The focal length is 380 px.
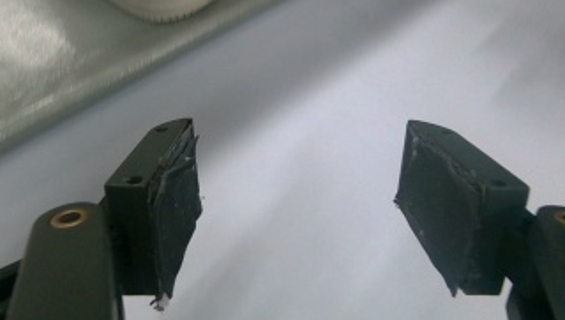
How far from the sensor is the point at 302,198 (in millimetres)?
161

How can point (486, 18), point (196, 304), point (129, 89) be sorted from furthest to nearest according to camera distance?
point (486, 18) > point (129, 89) > point (196, 304)

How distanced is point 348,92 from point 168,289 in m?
0.142

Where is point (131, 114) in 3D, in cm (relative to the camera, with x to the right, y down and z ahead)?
(-6.8, -2.1, 17.2)

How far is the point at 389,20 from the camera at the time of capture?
0.761 feet

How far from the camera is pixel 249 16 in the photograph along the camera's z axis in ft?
0.708

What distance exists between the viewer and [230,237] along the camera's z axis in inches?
5.82

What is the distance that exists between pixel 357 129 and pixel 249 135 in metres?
0.052

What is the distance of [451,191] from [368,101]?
0.117 meters

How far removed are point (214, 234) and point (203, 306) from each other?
0.087ft

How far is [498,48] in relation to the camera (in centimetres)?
23.2

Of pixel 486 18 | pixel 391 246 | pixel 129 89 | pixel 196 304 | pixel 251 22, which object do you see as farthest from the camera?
pixel 486 18

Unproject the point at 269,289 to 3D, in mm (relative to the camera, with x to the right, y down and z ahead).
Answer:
(-5, 47, 140)

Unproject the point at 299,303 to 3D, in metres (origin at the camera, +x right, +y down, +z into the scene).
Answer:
(0.006, 0.051, 0.139)

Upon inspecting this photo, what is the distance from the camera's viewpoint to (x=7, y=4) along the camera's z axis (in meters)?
0.194

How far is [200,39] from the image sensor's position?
198 mm

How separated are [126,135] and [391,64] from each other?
0.142 metres

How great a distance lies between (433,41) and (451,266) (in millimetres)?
178

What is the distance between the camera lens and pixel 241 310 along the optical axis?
0.135 m

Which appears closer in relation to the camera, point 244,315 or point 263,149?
point 244,315

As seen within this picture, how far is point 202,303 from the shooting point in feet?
0.440

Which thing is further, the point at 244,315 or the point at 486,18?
the point at 486,18
